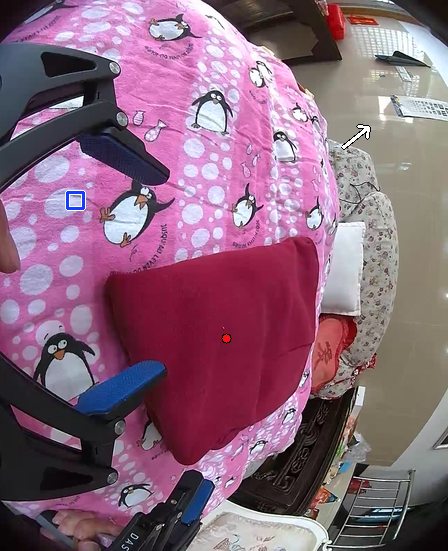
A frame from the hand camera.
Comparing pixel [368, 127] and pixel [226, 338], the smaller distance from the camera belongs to pixel [226, 338].
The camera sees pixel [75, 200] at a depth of 10.0 centimetres.
